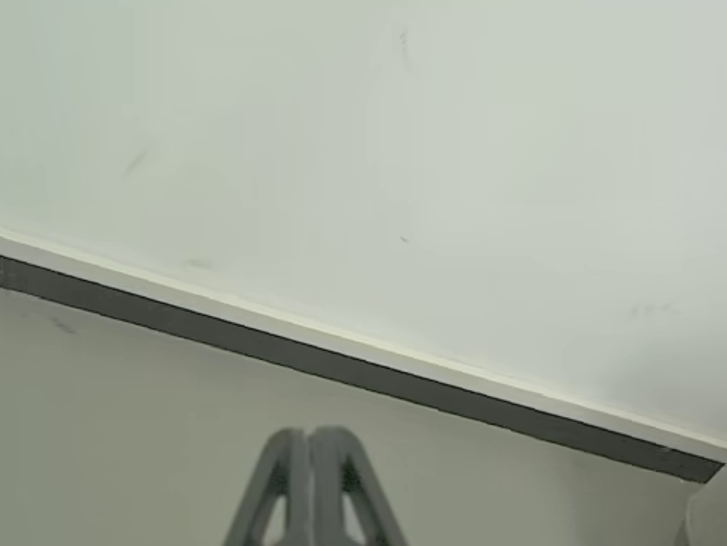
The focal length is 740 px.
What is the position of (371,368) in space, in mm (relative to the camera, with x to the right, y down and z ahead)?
(9, 113, 871)

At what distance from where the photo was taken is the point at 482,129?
2.430 ft

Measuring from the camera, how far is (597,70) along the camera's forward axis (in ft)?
2.356

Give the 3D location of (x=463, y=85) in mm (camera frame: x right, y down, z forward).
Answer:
(89, -168, 718)

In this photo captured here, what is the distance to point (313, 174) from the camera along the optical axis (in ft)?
2.472

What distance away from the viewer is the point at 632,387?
90.6 centimetres

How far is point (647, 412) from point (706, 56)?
0.421 m

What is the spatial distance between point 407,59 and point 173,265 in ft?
1.038

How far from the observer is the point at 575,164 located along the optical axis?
2.502 ft

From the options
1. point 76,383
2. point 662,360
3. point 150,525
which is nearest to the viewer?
point 150,525

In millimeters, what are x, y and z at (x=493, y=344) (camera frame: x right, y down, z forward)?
(149, 84, 866)

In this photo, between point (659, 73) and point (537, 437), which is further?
point (537, 437)

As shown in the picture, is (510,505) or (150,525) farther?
(510,505)

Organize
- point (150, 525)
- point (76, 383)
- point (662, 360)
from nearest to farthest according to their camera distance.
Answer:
point (150, 525) < point (76, 383) < point (662, 360)

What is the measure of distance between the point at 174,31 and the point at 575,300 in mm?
495

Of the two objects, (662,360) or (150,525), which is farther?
(662,360)

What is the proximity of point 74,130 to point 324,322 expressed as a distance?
0.329 metres

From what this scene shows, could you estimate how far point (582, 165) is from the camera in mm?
763

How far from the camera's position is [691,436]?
3.104 ft

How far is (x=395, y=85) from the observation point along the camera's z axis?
2.350 feet

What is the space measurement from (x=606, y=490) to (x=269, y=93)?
23.94 inches

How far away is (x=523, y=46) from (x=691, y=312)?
0.363 metres

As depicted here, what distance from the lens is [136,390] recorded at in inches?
29.28
